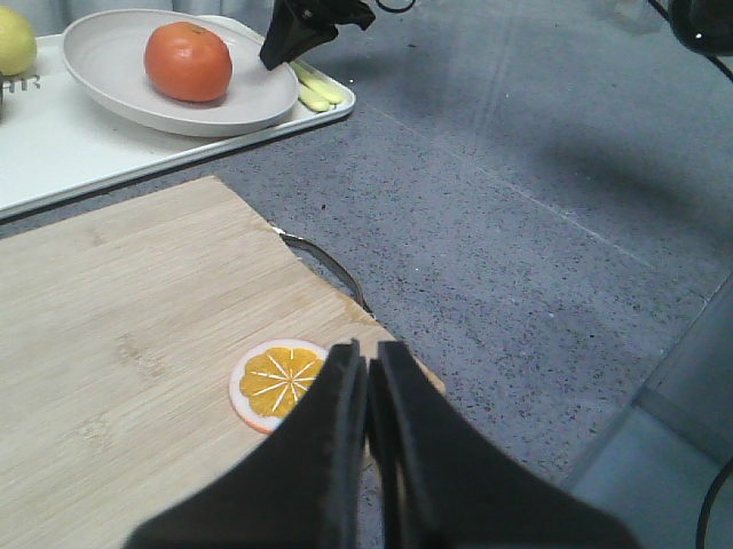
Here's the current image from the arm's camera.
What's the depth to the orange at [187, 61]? 18.6 inches
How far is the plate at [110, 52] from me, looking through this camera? 21.2 inches
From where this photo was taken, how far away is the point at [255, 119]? 18.7 inches
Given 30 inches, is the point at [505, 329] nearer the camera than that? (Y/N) Y
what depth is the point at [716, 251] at 17.7 inches
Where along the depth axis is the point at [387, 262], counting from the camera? 15.5 inches
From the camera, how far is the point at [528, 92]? 25.7 inches
